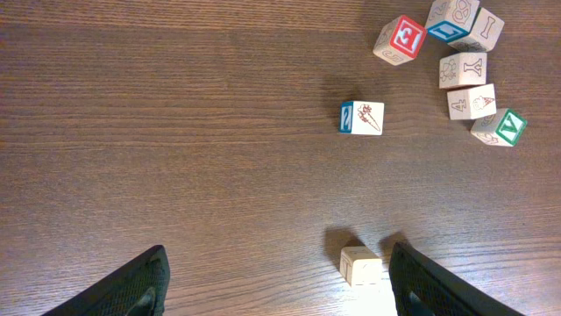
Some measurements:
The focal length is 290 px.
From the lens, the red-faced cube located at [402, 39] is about 25.7 cm away.
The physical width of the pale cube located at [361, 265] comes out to 4.4 cm.
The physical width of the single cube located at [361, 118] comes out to 4.0 cm.
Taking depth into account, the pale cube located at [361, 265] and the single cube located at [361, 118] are 14.2 cm apart.
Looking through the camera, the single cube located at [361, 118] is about 25.9 cm away.
